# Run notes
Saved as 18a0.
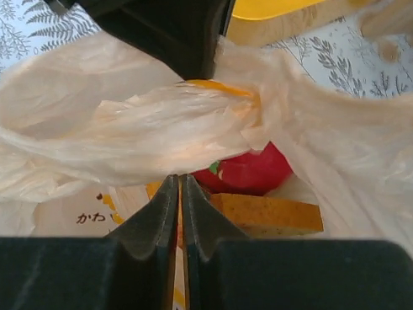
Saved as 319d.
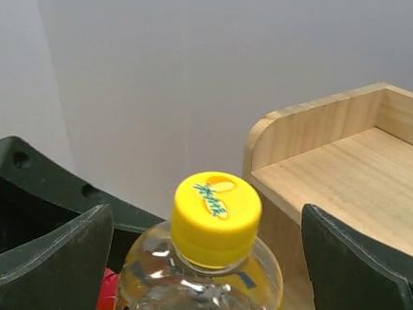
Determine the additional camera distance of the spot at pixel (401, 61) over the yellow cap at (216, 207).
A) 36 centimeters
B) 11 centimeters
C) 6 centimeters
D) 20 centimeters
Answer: A
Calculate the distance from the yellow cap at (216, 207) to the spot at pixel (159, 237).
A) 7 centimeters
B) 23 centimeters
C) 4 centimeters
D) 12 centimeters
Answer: C
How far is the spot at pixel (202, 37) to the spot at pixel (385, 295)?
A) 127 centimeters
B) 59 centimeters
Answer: B
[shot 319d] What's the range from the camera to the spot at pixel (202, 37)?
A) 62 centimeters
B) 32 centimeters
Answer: A
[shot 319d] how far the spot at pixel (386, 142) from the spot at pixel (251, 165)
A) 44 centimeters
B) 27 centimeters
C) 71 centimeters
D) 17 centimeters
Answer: D
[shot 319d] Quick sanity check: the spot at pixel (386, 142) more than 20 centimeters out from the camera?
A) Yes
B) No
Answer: A
